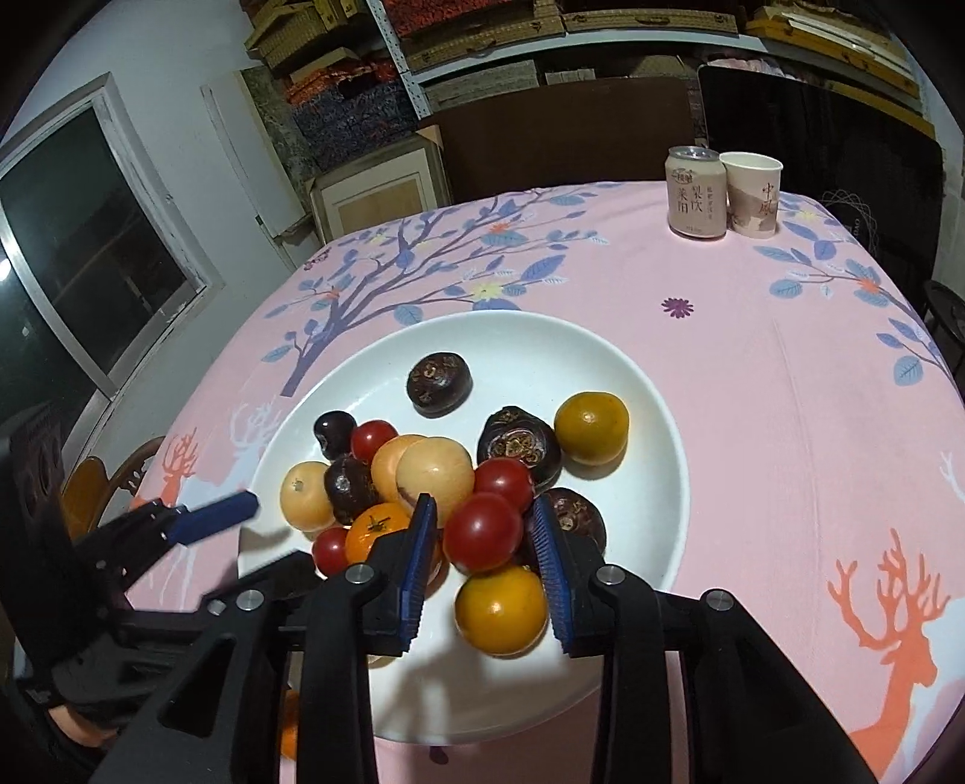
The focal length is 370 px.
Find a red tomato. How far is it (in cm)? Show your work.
Position in the image: (484, 529)
Edges: (454, 510), (510, 557)
Apparent span = sqrt((510 - 454)**2 + (557 - 510)**2) = 73 px
Real span ~ 2.8 cm
Depth = focal length * real span / apparent span = 370 * 2.8 / 73 = 14.2 cm
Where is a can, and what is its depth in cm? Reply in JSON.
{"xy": [695, 170], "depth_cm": 25.2}
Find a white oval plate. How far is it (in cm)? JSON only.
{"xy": [440, 695], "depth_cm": 13.1}
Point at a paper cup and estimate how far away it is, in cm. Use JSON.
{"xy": [752, 175], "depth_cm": 23.1}
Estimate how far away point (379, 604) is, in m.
0.071
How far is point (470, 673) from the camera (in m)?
0.138
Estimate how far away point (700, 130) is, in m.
0.722
